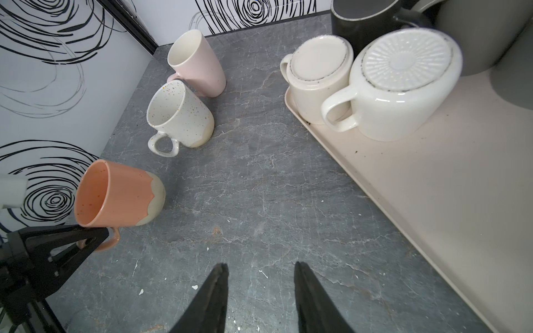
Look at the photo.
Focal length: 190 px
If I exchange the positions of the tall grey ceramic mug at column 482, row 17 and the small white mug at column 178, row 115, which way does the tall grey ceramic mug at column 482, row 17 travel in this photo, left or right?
Left
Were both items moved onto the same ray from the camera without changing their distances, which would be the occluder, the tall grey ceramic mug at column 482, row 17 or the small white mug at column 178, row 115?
The tall grey ceramic mug
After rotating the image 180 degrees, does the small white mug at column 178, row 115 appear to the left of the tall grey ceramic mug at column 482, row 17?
No
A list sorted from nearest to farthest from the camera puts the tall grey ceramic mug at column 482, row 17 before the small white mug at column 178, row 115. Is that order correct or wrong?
Correct
